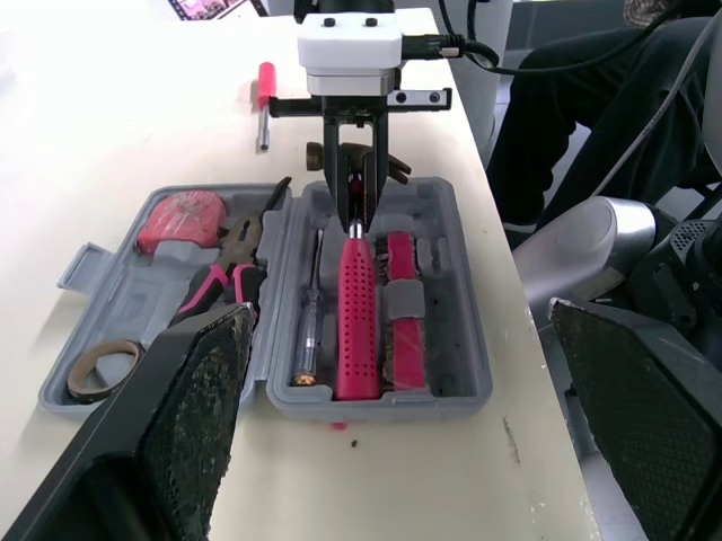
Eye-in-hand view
<question>Could you estimate how far the spot at pixel <539, 496> is from the camera, in m?</question>
<answer>0.22 m</answer>
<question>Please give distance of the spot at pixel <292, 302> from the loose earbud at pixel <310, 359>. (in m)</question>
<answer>no loose earbud in view</answer>
<question>Point to the pink-gripped pliers, then give the depth in m.</question>
<answer><225, 265>, 0.31 m</answer>
<question>Quick sanity check: the rounded pink tape measure more than 0.5 m out from the camera? Write 1 for yes and 0 for no.</question>
<answer>0</answer>
<question>how far between the spot at pixel <346, 265> and the spot at pixel <464, 282>
(in m)</question>
<answer>0.07 m</answer>
